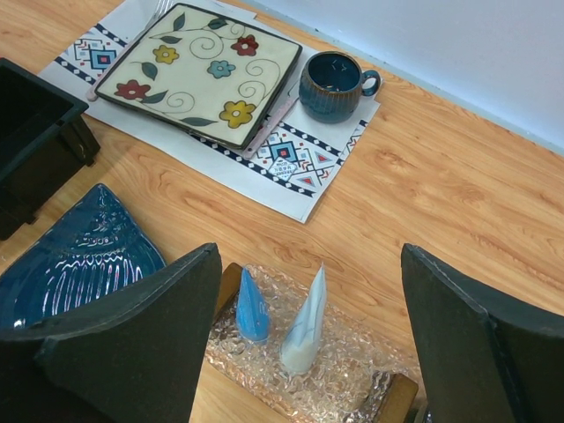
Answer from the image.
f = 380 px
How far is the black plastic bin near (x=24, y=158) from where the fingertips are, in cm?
about 35.4 centimetres
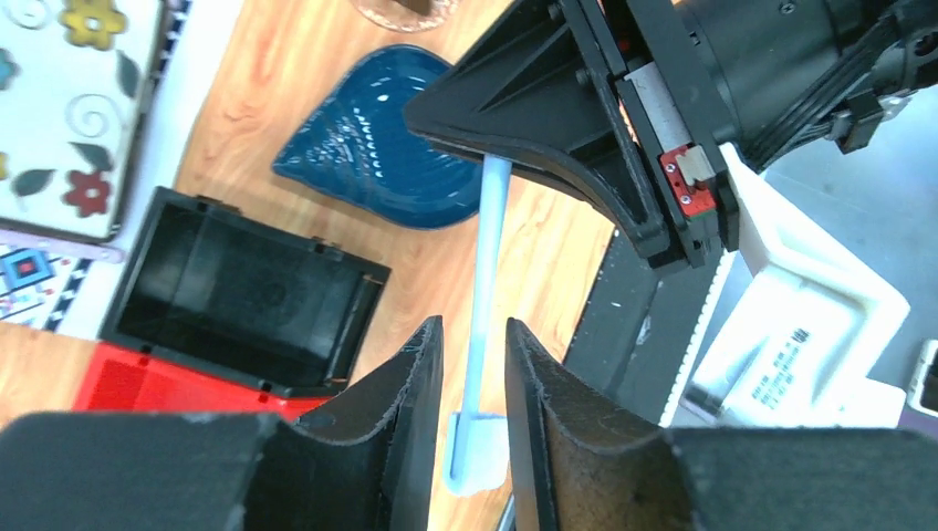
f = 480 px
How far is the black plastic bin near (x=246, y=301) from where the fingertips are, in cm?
about 34.5 centimetres
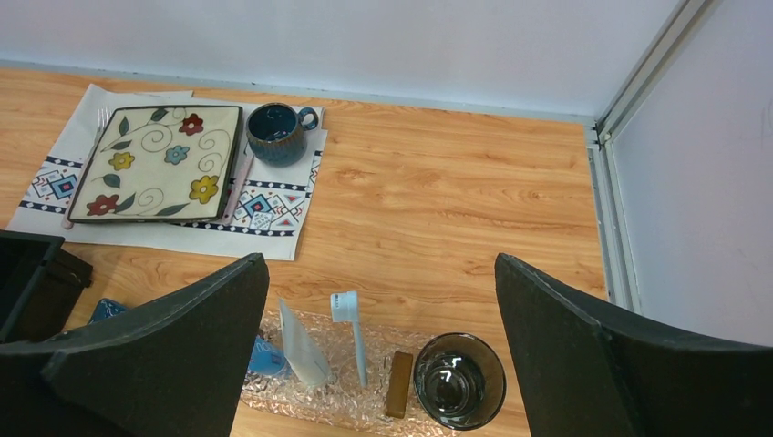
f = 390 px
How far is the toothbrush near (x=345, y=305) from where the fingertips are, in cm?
about 16.0 centimetres
